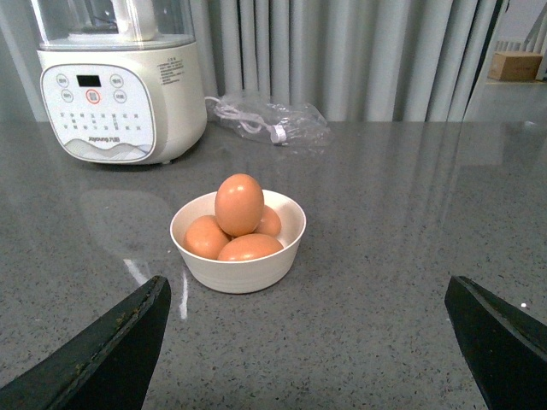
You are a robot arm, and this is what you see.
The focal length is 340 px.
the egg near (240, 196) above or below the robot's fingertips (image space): Above.
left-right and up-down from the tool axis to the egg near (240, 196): 3.6 centimeters to the left / 6.0 centimeters down.
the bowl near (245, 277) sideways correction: 3.0 centimeters to the left.
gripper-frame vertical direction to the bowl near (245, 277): Down.
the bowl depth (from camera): 26.5 centimeters.
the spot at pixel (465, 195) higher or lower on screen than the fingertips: Higher.
